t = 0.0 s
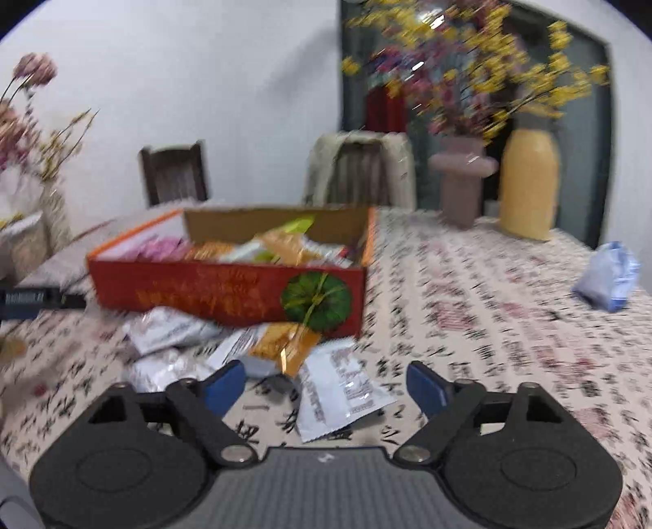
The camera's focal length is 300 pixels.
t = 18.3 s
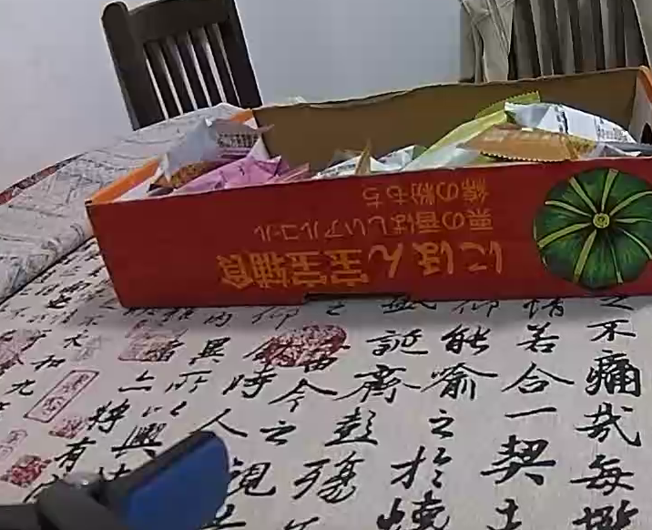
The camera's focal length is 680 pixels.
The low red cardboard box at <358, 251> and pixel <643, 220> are 5 inches apart.
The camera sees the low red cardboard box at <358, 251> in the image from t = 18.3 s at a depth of 13 inches.
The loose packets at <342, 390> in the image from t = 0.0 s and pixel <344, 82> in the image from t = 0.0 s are 84 inches apart.
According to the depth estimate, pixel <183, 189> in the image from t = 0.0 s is 45 inches from the camera.
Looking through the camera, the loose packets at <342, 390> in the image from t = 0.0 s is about 8 inches away.
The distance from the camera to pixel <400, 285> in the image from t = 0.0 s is 14 inches.
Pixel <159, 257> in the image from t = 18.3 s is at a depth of 15 inches.
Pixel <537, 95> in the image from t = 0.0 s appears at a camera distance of 16 inches.
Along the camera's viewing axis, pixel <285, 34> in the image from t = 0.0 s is 58 inches out.
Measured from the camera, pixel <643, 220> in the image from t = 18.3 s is 11 inches away.
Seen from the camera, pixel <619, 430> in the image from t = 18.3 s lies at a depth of 8 inches.
